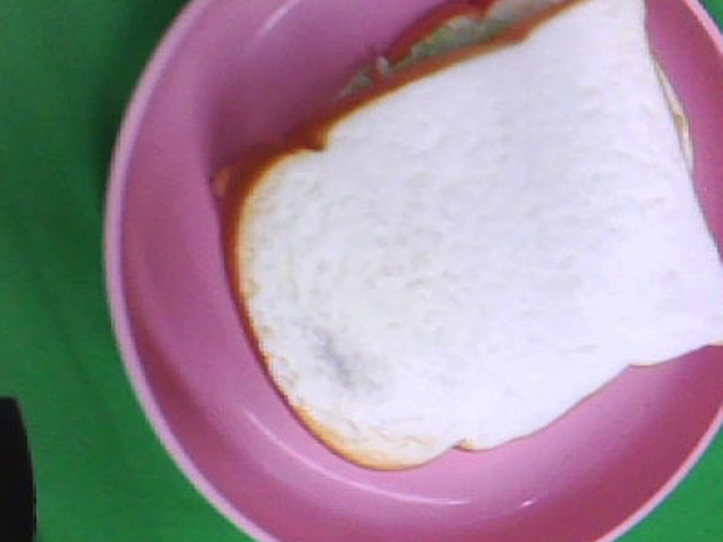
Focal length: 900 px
In the real scene, the spot at (275, 40) and the spot at (712, 44) are separated by 134 mm, point to point.
Between the spot at (627, 24) and the spot at (549, 508), the one more in the foreground is the spot at (627, 24).
The picture puts the spot at (275, 40) at a depth of 259 mm.
Relative to the camera, the spot at (712, 44) sits at a depth of 271 mm.
In terms of distance to the camera, between the spot at (720, 526) and the spot at (281, 326) the larger belongs to the spot at (720, 526).
